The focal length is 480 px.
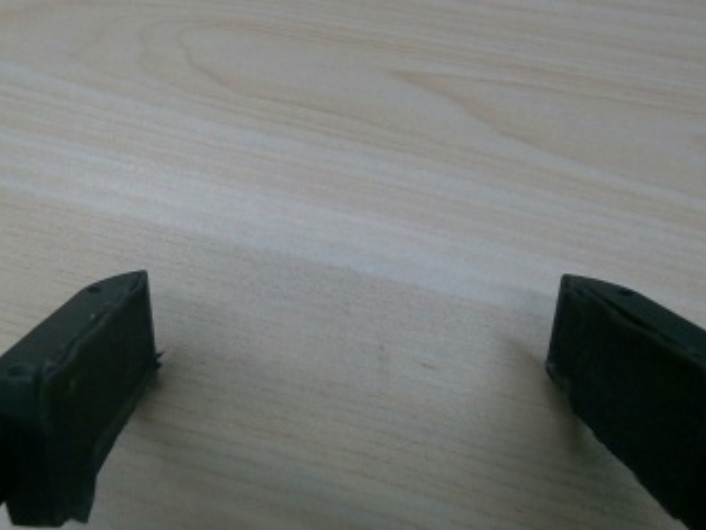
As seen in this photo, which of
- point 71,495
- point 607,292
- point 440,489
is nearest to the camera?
point 71,495

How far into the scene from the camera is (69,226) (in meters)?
0.13

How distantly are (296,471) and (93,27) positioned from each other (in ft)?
0.56

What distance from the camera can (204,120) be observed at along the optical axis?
0.15 m

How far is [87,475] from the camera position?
67 mm

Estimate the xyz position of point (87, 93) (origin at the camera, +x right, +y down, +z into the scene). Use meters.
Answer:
(-0.091, -0.058, 0.155)

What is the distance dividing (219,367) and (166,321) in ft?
0.07

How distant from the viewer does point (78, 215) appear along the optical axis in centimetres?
13.5

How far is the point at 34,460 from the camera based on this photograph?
59 millimetres

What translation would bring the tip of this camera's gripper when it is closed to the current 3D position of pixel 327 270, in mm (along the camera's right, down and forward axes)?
(-6, -5, 21)

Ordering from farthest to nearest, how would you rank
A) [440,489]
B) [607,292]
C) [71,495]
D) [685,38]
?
[685,38] → [440,489] → [607,292] → [71,495]

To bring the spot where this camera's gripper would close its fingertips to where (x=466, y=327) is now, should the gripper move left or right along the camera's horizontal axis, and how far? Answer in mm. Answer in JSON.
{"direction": "right", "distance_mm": 31}

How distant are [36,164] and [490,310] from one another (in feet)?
0.47

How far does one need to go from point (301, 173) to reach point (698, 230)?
0.388 ft

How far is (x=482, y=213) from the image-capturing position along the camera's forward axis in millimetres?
146

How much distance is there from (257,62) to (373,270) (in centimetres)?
8.9

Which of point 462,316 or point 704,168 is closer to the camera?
point 462,316

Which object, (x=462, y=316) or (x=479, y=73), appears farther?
(x=479, y=73)

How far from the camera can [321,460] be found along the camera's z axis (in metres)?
0.11

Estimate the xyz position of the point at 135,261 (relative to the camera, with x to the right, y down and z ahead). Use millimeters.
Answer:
(-61, -1, 130)

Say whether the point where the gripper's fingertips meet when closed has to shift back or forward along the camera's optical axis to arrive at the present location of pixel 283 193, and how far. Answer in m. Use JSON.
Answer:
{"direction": "forward", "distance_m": 0.031}

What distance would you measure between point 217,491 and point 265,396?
24 mm

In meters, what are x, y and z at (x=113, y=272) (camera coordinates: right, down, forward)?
(-0.067, 0.002, 0.129)

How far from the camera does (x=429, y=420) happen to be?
119mm

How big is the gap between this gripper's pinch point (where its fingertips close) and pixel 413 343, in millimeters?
26

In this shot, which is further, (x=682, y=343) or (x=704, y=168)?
(x=704, y=168)

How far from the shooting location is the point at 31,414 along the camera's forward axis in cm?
5.7
